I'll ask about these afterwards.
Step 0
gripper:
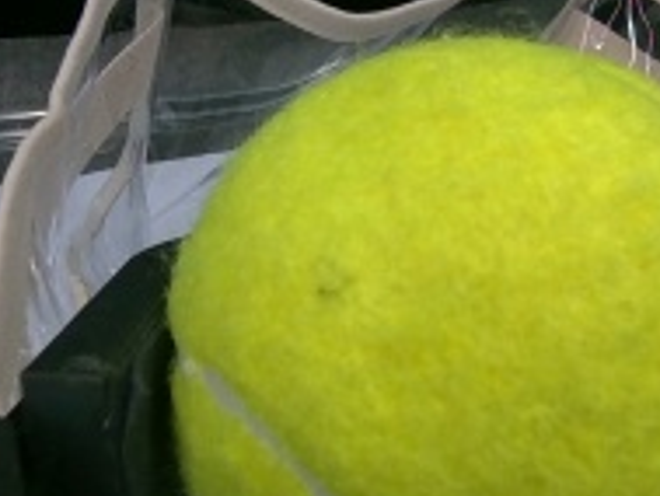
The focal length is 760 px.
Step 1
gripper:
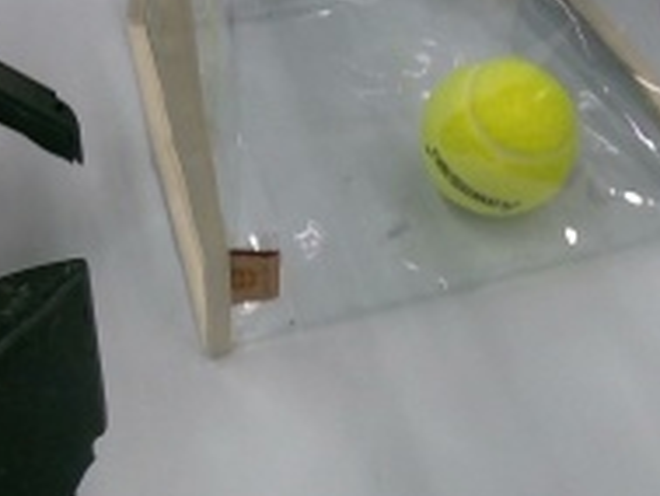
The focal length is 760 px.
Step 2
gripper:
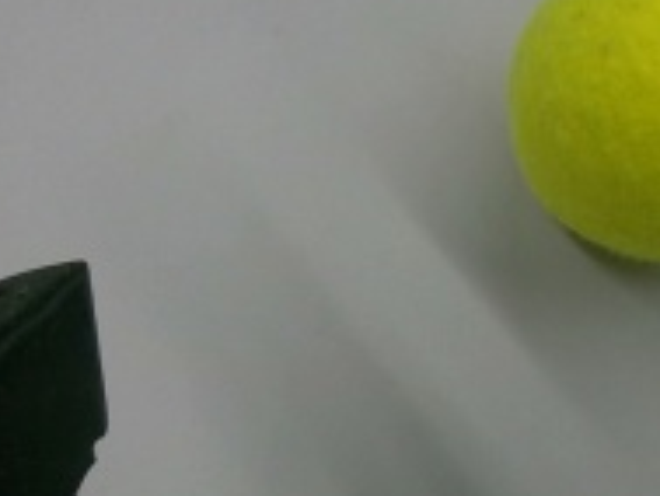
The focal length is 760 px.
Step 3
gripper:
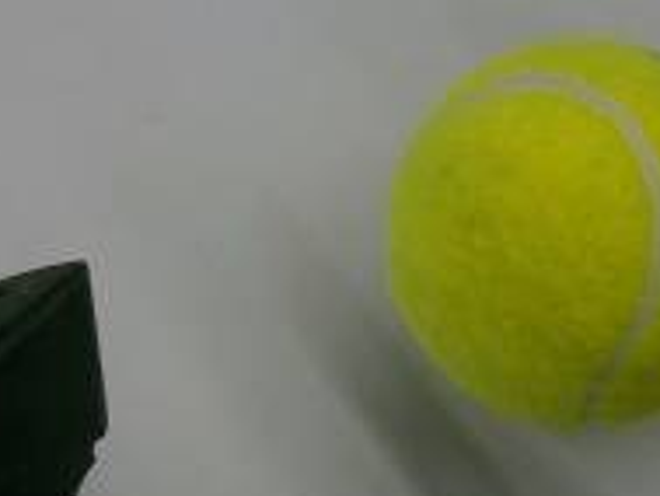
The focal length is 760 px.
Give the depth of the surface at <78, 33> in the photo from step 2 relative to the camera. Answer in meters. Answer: 0.207 metres
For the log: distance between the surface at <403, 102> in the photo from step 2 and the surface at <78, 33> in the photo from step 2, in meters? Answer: 0.088 metres
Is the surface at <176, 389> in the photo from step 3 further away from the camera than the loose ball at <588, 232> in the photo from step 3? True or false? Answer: True
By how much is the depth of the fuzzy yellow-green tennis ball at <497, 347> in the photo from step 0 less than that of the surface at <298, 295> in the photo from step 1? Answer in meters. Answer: 0.260 metres
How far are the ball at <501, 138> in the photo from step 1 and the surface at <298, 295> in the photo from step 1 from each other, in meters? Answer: 0.104 metres
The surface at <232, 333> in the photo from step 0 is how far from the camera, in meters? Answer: 0.067 metres
